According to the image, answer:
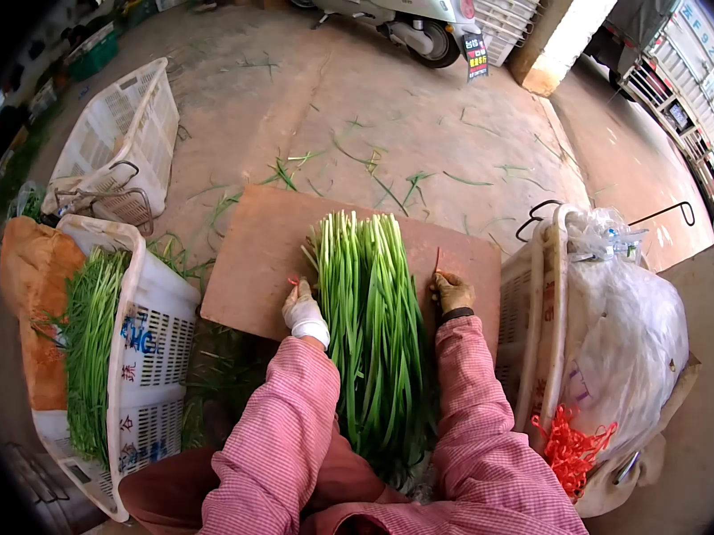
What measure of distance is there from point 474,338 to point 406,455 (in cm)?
25.4

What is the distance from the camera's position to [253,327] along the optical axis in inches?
18.28

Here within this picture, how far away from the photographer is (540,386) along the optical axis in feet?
1.335

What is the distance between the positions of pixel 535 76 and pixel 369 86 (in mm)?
1219

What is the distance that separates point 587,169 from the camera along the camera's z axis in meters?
1.223

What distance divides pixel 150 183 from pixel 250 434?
859 millimetres

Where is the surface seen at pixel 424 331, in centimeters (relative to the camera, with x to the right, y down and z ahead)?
(11.9, 11.4, 46.6)

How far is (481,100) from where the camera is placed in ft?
3.988

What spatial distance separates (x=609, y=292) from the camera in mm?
323

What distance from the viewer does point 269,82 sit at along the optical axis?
42.70 inches

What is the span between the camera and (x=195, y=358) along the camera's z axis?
0.669m

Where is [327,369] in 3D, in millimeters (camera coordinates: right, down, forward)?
(-39, 129, 330)

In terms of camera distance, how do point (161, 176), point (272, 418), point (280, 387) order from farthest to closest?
point (161, 176) > point (280, 387) > point (272, 418)

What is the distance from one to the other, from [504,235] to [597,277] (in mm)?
615

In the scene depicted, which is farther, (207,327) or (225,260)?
(207,327)

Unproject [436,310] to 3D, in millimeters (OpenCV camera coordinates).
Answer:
(151, 82, 503)

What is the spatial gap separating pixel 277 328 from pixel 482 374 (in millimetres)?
352

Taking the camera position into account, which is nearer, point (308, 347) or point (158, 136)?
point (308, 347)

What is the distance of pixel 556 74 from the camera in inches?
43.98

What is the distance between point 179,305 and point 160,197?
47.4cm

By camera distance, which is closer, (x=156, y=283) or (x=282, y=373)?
(x=282, y=373)

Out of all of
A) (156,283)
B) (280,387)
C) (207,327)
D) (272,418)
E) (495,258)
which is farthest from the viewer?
(207,327)

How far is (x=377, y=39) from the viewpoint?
4.289 ft
